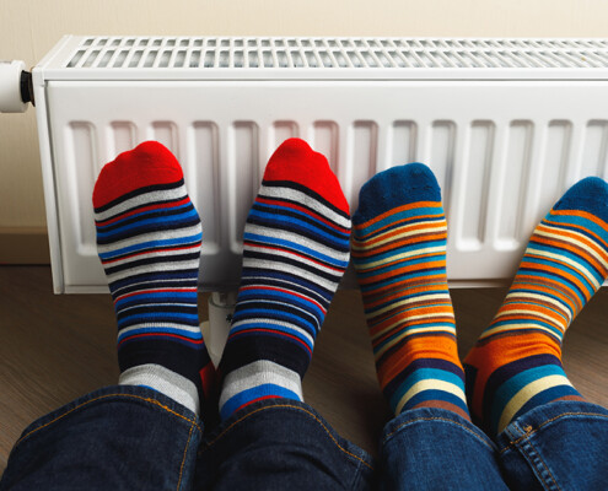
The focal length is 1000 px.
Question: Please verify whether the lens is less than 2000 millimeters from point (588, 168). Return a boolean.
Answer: True

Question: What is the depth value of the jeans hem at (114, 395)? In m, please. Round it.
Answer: It's about 0.88 meters away.

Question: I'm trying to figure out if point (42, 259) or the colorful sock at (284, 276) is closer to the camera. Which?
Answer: The colorful sock at (284, 276), by the look of it.

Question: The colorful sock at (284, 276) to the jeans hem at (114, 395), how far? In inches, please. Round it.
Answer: ~10 inches

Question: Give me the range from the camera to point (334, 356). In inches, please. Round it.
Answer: Looks like 46 inches.

